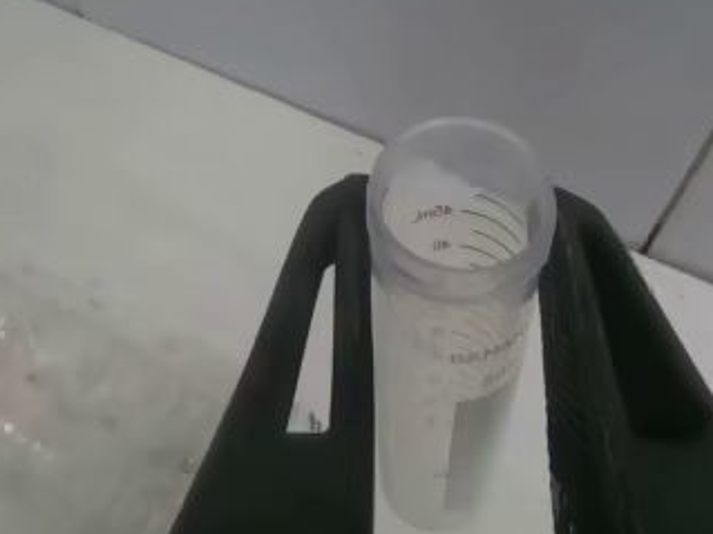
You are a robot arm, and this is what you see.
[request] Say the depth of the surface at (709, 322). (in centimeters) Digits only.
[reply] 36.7
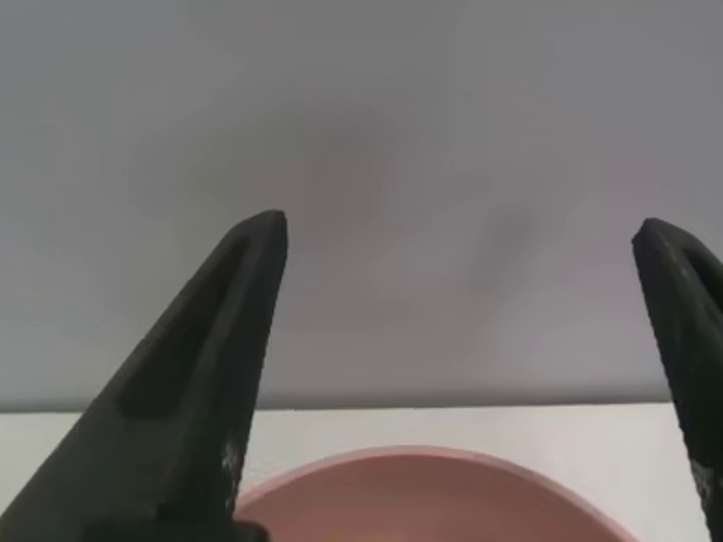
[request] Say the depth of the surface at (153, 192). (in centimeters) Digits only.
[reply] 18.6
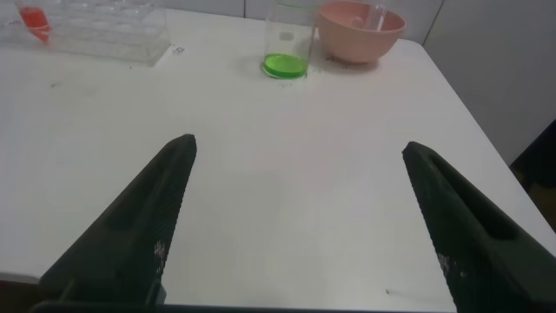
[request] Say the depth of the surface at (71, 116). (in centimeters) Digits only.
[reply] 32.8
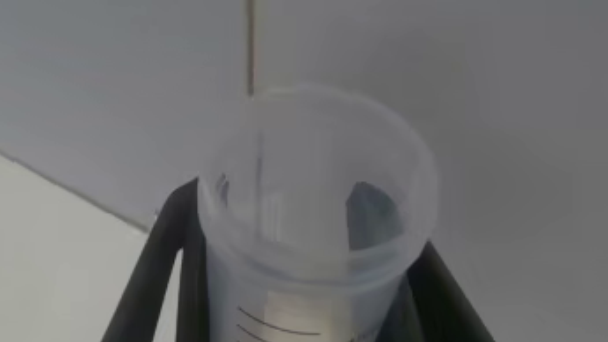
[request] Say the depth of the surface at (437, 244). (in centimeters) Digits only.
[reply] 30.3
